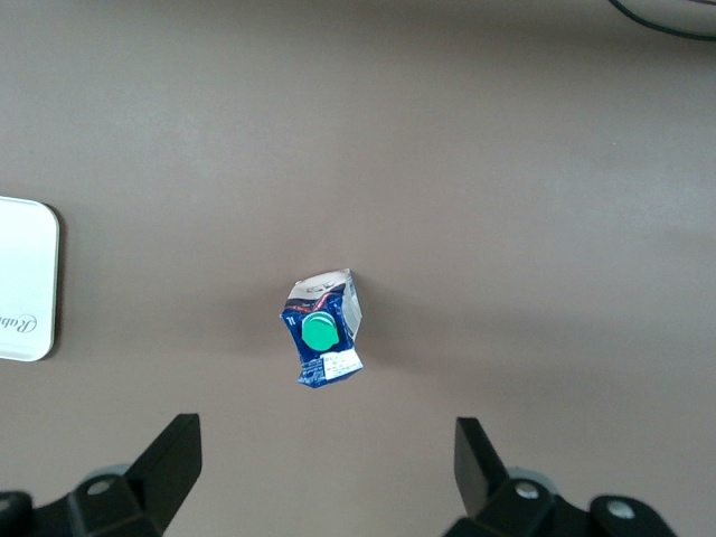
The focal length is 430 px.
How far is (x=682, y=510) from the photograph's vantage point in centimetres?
61.4

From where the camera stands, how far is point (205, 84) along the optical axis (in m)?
0.548

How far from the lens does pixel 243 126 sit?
1.819ft

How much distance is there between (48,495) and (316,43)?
2.417 feet

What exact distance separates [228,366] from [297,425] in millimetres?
127

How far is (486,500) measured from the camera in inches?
4.45

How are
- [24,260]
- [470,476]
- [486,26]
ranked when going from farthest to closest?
[24,260] > [486,26] > [470,476]

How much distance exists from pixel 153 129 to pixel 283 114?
17.0 cm

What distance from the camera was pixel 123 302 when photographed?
58.8cm

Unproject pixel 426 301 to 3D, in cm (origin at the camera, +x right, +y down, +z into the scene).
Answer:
(8.8, 4.2, 58.1)

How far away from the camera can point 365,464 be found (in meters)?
0.613

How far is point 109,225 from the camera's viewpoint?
0.574m

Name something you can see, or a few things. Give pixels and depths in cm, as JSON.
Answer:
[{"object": "carton", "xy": [322, 329], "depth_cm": 38.8}, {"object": "tray", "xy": [28, 281], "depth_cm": 57.9}]

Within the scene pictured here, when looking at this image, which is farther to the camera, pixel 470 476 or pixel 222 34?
pixel 222 34

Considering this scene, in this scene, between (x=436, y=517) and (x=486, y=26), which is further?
(x=436, y=517)

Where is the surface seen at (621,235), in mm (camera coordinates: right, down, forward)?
(343, -46, 566)

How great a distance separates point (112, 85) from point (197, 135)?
12.5 centimetres

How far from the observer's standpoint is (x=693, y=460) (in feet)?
1.983
